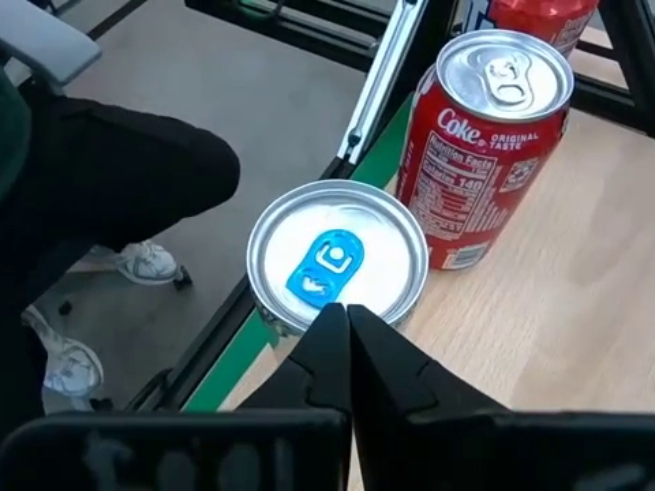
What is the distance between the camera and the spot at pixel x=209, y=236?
1.210 m.
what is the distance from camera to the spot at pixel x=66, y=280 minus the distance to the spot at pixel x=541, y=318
0.867 m.
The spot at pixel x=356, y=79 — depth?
1.574 m.
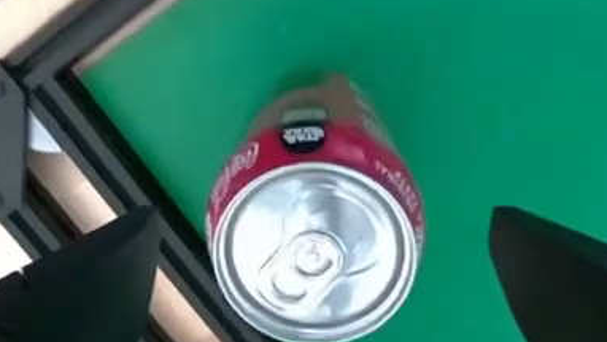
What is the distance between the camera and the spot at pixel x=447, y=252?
0.257 m.
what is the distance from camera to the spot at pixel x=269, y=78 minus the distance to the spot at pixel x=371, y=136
0.087 m.
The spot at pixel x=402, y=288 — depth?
0.125 m.
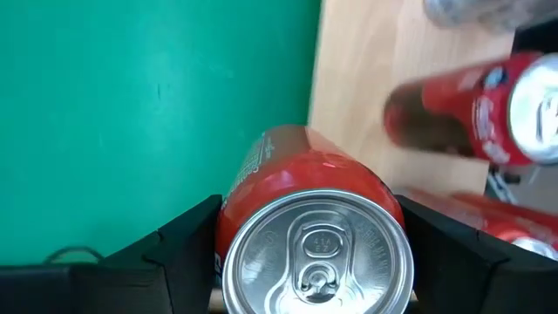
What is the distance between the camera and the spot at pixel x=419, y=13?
0.252 m.
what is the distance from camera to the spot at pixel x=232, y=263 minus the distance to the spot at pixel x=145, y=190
-0.194 m.
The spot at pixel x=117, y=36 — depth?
0.247 m.
